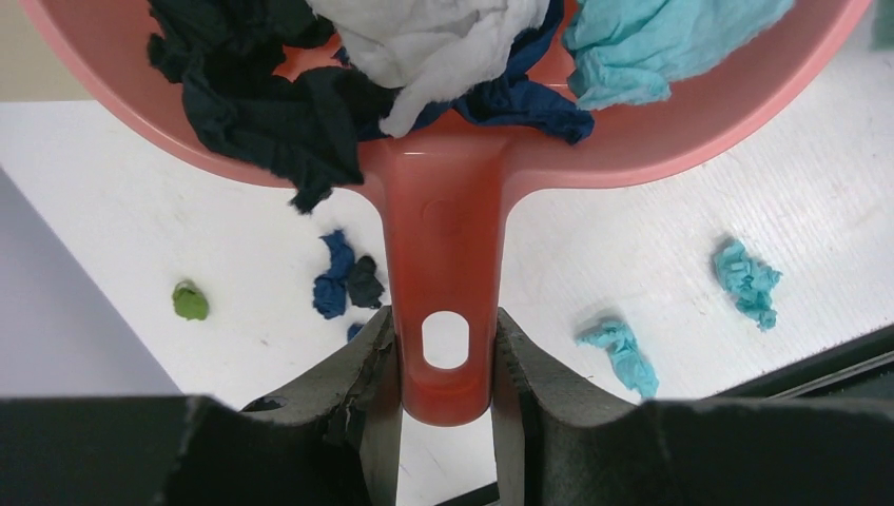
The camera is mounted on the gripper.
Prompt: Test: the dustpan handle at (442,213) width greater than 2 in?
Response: No

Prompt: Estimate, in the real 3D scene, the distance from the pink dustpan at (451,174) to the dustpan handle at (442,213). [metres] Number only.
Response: 0.009

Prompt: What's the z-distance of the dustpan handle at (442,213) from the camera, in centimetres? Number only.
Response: 10.1

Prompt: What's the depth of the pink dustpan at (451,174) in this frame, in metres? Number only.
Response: 0.097

